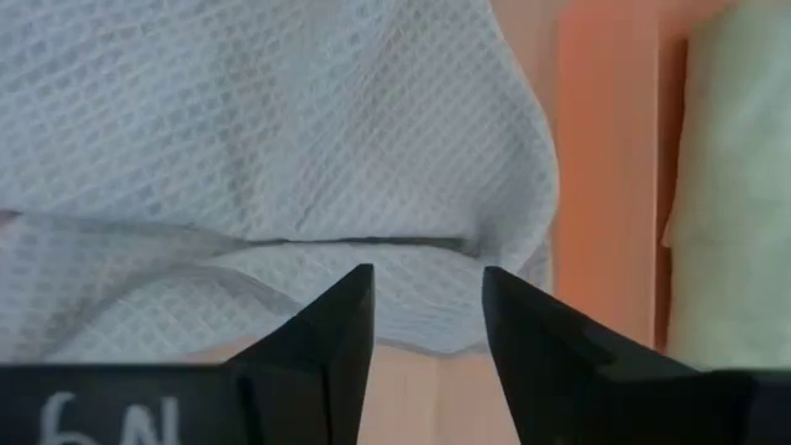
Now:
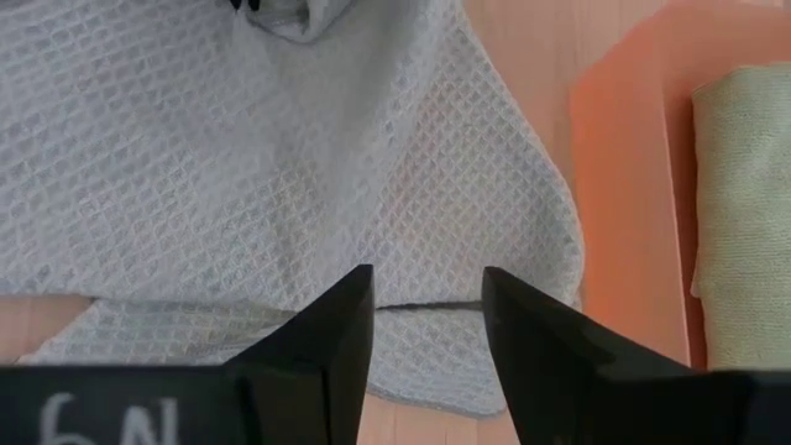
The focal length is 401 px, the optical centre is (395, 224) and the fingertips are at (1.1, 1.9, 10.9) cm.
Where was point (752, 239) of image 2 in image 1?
[733, 188]
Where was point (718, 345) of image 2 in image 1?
[684, 296]
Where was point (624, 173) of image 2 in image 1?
[607, 107]
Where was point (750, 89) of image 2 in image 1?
[753, 26]
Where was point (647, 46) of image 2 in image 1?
out of view
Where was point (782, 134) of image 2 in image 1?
[779, 77]
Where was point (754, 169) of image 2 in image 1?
[746, 115]
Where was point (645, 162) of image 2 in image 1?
[630, 95]
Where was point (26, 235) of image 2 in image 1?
out of view
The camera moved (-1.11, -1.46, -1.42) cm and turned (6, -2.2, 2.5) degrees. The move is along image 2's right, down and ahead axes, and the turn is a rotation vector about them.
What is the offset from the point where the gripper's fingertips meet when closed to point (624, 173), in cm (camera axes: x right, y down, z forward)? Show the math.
Match in image 1: (607, 107)
Lens distortion: small
Without the rotation = (607, 107) rotated by (-6, 2.2, -2.5) degrees = (617, 140)
Shift in y = 140 - 173 = -33 px
Pixels from centre = 140 - 224 = -84 px
Depth = (focal length * move down - pixels from centre * move ahead) / shift = (401 * (-1.46) - (-84) * (-1.42)) / (-33) = (-585.46 - 119.28) / (-33) = -704.74 / (-33) = 21.4 cm
Right of the camera = (x - centre x) * depth / focal length = (624 - 395) * 21.4 / 401 = 12.2 cm
Down from the camera = (y - centre y) * depth / focal length = (173 - 224) * 21.4 / 401 = -2.7 cm
Offset = (right, down, depth) - fingertips = (12.2, -2.7, 21.4) - (1.1, 1.9, 10.9) = (11.1, -4.6, 10.5) cm
Between the fingers? no
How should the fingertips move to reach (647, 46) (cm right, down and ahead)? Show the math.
Match in image 1: out of view, so can't triangulate
Estimated depth: about 19.3 cm
Right of the camera: about 12.3 cm
Down from the camera: about -8.7 cm
Offset = (right, down, depth) - fingertips = (12.3, -8.7, 19.3) - (1.1, 1.9, 10.9) = (11.2, -10.6, 8.4) cm
Between the fingers? no
